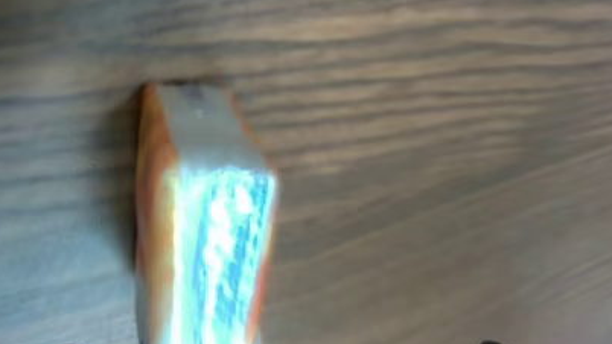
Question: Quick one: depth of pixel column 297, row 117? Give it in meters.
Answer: Its depth is about 0.160 m.

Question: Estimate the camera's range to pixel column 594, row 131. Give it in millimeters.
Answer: 253 mm.

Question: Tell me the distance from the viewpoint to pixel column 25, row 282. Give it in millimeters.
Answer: Pixel column 25, row 282 sits about 136 mm away.

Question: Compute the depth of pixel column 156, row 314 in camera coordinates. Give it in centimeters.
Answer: That's 10.6 cm.

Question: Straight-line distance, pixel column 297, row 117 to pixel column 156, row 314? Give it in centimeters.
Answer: Looks like 7.8 cm.

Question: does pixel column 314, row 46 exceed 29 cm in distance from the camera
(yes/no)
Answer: no

